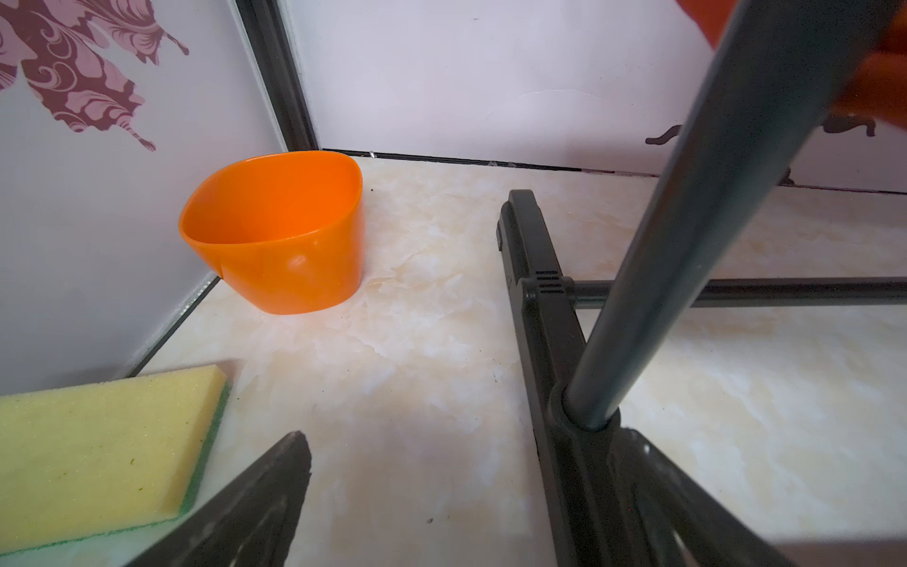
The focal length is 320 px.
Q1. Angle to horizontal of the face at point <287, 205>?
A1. About 77 deg.

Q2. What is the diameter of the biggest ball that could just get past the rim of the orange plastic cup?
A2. About 11.0 centimetres.

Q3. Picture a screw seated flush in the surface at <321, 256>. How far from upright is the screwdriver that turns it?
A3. About 83 deg.

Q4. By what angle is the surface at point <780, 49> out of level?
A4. About 81 deg.

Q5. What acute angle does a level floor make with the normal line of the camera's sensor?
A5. About 46 deg.

